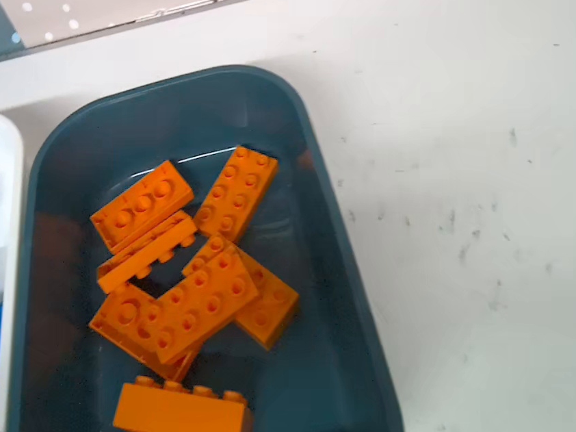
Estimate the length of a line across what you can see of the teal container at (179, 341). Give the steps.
Real size ≈ 16.7 cm
Edges: (13, 345), (377, 337)
Size in pixels = √((377 - 13)² + (345 - 337)²) = 364 px
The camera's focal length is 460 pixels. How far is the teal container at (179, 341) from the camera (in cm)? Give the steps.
Depth = focal length × real size / size in pixels = 460 × 16.7 / 364 = 21.1 cm
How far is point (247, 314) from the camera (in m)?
0.251
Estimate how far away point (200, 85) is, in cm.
28.7
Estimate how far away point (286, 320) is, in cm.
25.9
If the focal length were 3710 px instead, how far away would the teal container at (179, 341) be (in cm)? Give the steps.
Depth = focal length × real size / size in pixels = 3710 × 16.7 / 364 = 170.2 cm
